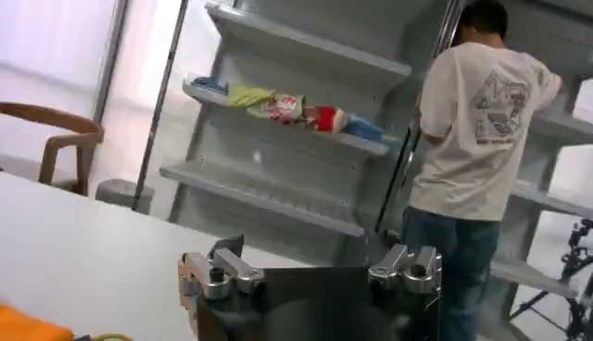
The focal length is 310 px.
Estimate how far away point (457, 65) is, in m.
1.010
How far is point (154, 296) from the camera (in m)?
0.369
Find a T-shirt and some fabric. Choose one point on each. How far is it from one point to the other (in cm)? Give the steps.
T-shirt: at (488, 84), depth ≈ 100.8 cm
Fabric: at (464, 239), depth ≈ 107.8 cm
Offset across the image ≈ 52.8 cm
Depth offset = 107.8 - 100.8 = 7.0 cm
Total distance = √(offset across the image² + depth offset²) = √(52.8² + 7.0²) = 53.3 cm
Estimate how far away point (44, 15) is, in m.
1.824
